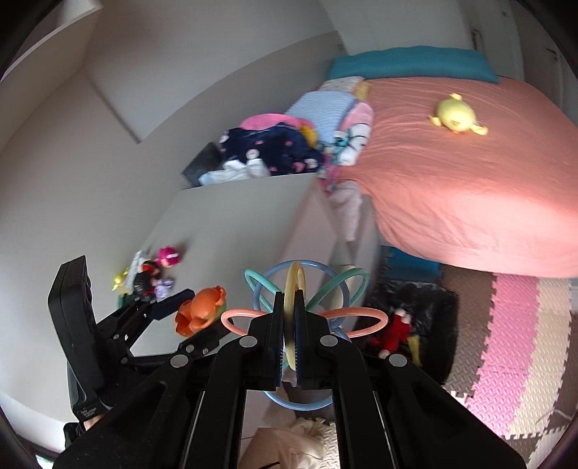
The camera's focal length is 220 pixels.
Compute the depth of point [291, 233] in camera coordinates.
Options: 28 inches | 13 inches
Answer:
13 inches
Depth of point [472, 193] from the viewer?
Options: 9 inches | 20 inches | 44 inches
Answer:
20 inches
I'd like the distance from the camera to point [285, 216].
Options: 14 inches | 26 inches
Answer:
14 inches
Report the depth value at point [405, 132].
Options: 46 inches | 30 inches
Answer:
30 inches
